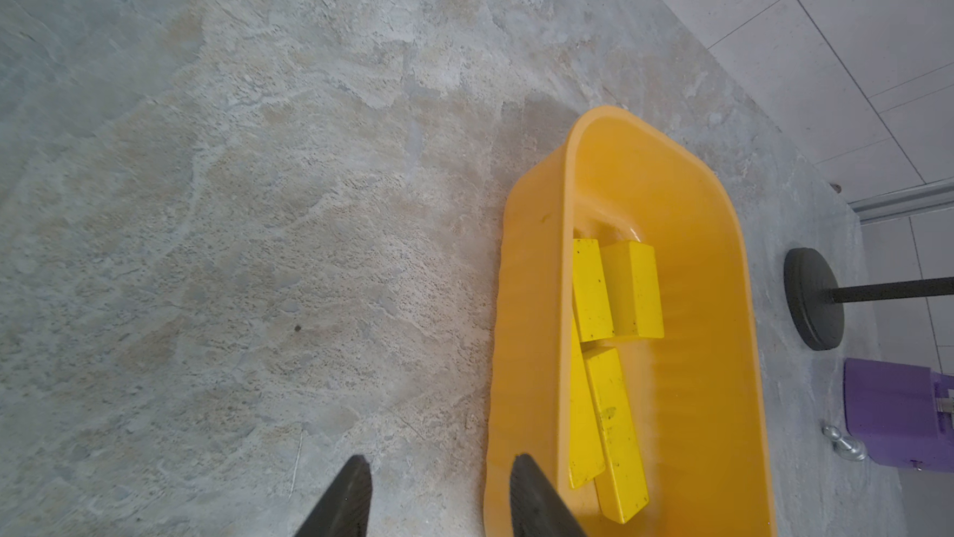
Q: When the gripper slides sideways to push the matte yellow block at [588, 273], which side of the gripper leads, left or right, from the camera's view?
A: Right.
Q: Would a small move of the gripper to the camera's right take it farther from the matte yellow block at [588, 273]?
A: No.
